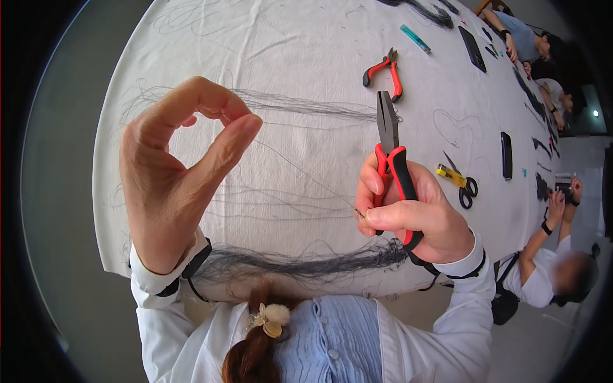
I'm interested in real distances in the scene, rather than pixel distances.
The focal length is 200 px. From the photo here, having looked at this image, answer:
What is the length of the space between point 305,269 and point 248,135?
229mm

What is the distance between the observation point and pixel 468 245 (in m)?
0.125

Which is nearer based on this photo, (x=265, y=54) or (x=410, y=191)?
(x=410, y=191)

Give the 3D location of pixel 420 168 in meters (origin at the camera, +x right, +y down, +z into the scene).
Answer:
(0.079, -0.020, 0.139)

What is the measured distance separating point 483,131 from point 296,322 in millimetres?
555

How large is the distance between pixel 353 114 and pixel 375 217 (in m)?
0.199

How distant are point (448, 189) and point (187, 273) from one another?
17.88 inches

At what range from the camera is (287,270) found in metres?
0.268

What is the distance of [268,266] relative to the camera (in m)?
0.263

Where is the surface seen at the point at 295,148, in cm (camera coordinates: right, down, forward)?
(-3.2, -6.1, 26.2)

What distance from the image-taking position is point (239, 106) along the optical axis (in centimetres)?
8.9

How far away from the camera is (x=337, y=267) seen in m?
0.284

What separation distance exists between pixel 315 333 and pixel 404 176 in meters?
0.179

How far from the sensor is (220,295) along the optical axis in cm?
25.5

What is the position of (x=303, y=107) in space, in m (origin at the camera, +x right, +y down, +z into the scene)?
(-0.023, -0.121, 0.259)

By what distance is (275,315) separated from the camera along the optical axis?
174mm

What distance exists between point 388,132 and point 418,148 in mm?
224

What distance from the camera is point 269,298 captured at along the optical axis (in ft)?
0.872

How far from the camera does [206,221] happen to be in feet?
0.799
